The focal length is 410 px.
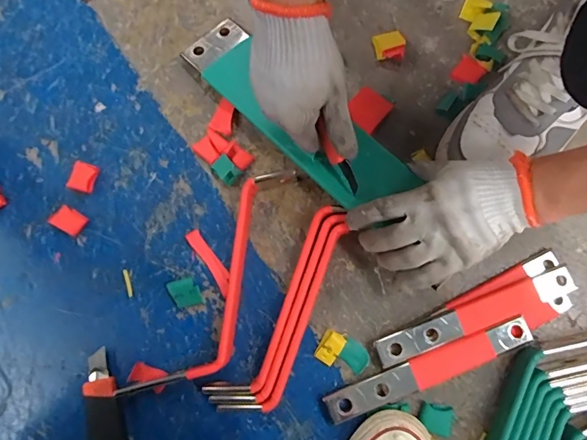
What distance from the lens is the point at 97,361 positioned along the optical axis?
44.0 centimetres

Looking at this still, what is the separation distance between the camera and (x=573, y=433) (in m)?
0.368

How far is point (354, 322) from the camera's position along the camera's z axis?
43.6 centimetres

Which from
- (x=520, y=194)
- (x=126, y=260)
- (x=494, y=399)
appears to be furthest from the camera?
(x=126, y=260)

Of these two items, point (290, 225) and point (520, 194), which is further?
point (290, 225)

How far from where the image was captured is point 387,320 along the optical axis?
432mm

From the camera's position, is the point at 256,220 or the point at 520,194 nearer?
the point at 520,194

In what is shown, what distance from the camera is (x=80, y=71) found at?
518mm

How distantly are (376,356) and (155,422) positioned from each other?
0.233 m

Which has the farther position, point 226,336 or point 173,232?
point 173,232

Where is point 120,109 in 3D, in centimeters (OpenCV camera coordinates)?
(-20.2, -13.1, 50.6)

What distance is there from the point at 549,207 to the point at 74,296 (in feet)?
1.577

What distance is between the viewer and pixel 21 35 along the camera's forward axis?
20.93 inches

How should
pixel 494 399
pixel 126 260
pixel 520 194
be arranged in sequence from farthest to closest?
pixel 126 260 > pixel 494 399 > pixel 520 194

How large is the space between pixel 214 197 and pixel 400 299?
0.236 metres

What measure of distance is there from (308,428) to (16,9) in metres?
0.602

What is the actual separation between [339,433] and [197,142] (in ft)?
1.153

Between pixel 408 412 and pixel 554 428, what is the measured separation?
136mm

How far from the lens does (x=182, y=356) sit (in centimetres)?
43.9

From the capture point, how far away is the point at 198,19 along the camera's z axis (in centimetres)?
52.1

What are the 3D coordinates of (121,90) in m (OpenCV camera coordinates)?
(-0.203, -0.154, 0.510)

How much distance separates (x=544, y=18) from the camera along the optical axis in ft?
1.589

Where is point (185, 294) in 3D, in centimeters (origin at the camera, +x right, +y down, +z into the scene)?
(-11.3, 7.9, 44.8)
